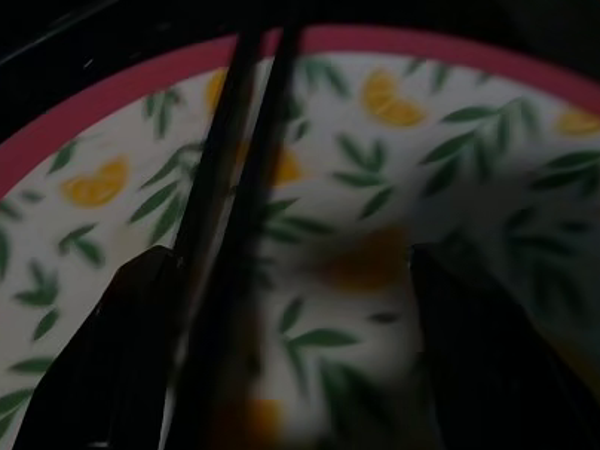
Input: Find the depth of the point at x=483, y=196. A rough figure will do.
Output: 154 mm.
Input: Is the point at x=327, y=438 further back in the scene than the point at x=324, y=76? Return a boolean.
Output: False
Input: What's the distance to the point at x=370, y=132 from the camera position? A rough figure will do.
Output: 165 mm.
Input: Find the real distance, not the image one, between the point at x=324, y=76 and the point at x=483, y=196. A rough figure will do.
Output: 54 mm.
